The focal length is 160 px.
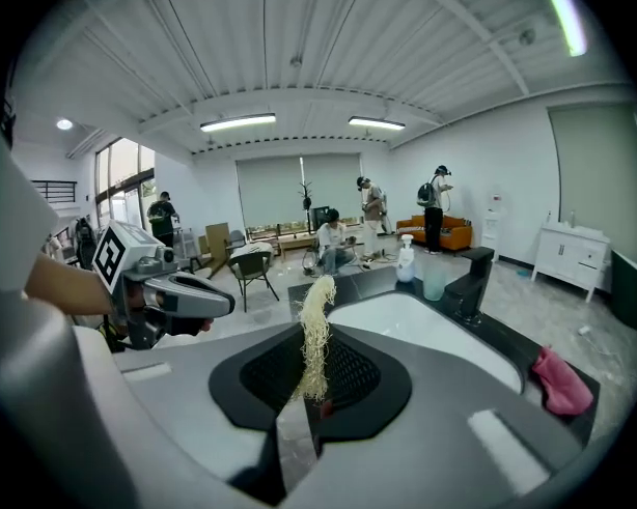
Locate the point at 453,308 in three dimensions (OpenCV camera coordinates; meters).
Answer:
(0.377, 0.155, 0.350)

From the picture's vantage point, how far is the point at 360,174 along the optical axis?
4.225m

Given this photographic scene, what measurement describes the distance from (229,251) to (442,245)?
4752 millimetres

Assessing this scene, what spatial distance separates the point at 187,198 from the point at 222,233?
142.5 cm

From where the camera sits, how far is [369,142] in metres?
3.863

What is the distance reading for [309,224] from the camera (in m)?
3.853

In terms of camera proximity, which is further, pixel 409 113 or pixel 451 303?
pixel 409 113

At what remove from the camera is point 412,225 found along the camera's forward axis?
12.166 feet

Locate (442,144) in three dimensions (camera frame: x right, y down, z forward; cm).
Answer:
(268.8, -233.1, 239.9)

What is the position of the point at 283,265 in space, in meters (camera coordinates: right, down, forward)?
(-0.678, 0.226, 3.025)

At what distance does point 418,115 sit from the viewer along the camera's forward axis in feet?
6.611

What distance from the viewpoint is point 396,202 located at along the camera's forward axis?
14.008 ft

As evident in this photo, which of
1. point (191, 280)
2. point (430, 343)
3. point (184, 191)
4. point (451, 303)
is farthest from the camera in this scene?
point (184, 191)

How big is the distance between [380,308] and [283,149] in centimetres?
433.5

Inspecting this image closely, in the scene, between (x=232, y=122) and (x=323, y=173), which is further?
(x=323, y=173)

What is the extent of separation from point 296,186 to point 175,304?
4324 millimetres

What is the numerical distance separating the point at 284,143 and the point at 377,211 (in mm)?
2977

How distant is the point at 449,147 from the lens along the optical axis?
7.450ft

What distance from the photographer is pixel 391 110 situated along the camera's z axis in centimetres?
193.1

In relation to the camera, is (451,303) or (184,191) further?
(184,191)

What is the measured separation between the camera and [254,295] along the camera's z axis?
6.565 ft

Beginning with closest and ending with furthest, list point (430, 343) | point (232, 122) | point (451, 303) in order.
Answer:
point (430, 343) → point (451, 303) → point (232, 122)

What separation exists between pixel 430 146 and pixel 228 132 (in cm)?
446.5
